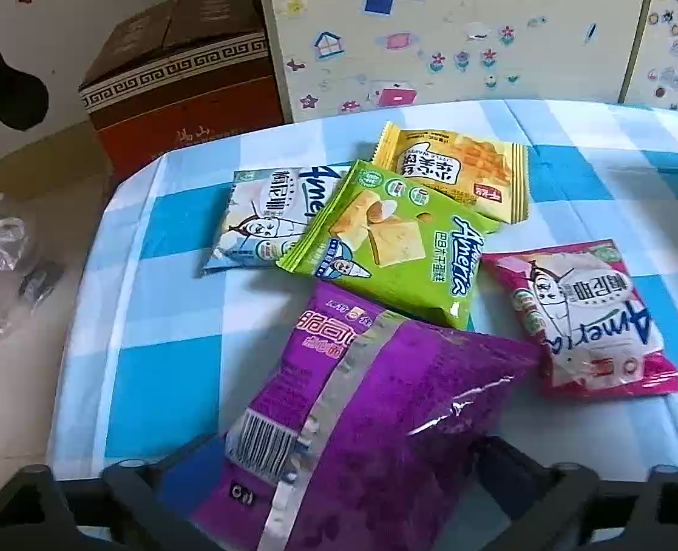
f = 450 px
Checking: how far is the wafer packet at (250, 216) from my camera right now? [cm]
Roughly 22.2 centimetres.
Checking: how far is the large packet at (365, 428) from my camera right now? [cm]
Roughly 12.8 centimetres.
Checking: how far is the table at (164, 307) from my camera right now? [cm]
Roughly 21.3 centimetres.
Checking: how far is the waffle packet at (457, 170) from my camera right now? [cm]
Roughly 23.1 centimetres.
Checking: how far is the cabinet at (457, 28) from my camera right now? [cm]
Roughly 25.9 centimetres.
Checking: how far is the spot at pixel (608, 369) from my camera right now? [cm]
Roughly 15.1 centimetres.
